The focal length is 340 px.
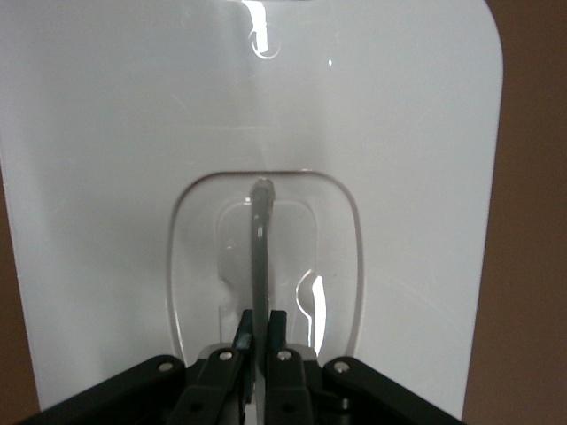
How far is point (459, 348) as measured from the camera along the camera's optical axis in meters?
0.240

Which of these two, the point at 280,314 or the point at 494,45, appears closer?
the point at 280,314

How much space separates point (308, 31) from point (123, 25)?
4.17 inches

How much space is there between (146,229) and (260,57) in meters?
0.125

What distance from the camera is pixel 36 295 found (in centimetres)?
21.0

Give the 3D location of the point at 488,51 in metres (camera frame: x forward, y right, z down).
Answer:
(0.205, 0.122, -0.099)

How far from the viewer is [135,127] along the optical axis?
0.206m

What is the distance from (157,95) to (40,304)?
148 mm

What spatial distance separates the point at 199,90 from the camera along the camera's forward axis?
204 mm

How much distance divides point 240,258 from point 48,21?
17.3 cm

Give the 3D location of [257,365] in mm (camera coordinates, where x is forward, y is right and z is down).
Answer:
(143, -12, 62)

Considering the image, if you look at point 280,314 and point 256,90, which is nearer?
point 280,314

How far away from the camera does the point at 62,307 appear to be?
0.212 m

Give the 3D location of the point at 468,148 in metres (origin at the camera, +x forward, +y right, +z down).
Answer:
(0.215, 0.115, -0.043)

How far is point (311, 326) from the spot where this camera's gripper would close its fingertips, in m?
0.069

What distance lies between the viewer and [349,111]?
21.0 cm

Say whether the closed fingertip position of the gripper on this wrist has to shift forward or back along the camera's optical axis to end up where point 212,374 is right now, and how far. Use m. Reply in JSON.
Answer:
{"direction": "back", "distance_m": 0.057}

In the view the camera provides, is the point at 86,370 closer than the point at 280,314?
No

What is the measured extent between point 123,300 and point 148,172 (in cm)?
8.3

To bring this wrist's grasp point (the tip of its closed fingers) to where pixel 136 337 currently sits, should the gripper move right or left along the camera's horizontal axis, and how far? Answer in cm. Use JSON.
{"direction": "left", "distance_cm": 8.5}

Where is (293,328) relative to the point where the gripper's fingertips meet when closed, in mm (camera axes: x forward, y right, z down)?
(61, 15, 11)

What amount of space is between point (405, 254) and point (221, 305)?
12.4 centimetres

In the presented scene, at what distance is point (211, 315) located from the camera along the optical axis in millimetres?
221

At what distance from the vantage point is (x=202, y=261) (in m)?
0.219

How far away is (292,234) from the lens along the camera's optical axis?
0.220 m
